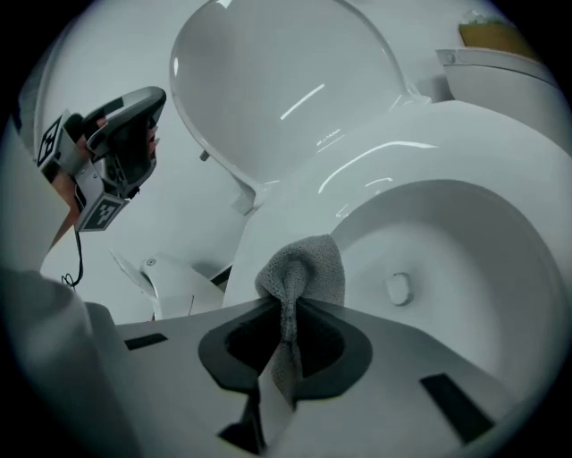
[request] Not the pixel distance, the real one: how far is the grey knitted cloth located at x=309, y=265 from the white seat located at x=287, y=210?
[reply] Approx. 82 millimeters
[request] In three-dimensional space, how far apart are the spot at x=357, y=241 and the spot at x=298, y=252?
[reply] Approx. 186 millimeters
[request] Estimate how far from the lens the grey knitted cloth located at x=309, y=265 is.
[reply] Approx. 109 millimeters
